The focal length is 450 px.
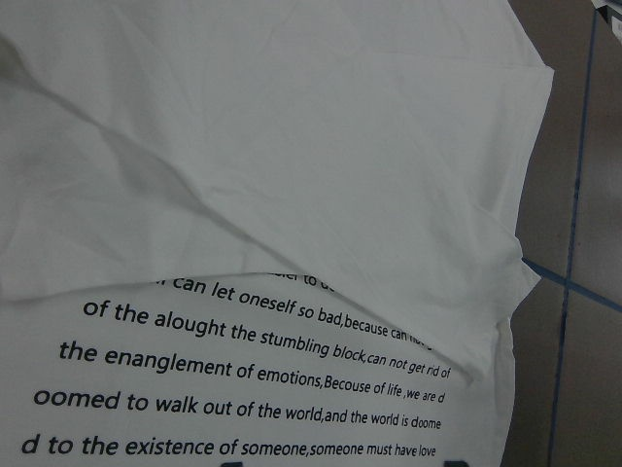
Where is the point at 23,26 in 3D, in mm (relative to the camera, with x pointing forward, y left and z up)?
(218, 140, 102)

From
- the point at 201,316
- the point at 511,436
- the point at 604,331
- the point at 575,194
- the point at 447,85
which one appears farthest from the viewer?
the point at 604,331

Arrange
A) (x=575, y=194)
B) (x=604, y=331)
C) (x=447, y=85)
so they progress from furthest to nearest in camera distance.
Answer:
(x=604, y=331) → (x=575, y=194) → (x=447, y=85)

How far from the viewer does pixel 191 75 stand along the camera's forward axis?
10.58 inches

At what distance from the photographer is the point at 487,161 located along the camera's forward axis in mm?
454

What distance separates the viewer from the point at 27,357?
0.705ft

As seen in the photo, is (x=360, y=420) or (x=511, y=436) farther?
(x=511, y=436)

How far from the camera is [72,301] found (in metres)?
0.23

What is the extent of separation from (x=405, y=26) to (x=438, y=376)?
0.30 metres

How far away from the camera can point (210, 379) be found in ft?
0.89

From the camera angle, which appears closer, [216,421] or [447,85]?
[216,421]

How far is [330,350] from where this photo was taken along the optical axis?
32.7 centimetres

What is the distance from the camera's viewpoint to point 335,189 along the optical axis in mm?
333

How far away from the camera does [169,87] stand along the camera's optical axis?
260mm

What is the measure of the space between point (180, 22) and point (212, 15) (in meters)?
0.02

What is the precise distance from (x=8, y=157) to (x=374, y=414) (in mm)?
295

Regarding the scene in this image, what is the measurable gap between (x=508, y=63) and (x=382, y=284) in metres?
0.31

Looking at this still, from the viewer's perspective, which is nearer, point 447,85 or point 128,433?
point 128,433

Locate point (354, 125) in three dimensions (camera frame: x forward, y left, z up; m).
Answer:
(0.347, -0.033, 0.085)

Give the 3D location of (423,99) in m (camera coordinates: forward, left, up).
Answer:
(0.399, -0.099, 0.120)

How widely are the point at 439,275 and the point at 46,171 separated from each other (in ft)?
1.01

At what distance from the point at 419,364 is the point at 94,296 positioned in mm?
263

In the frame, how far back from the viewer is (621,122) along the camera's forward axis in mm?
687
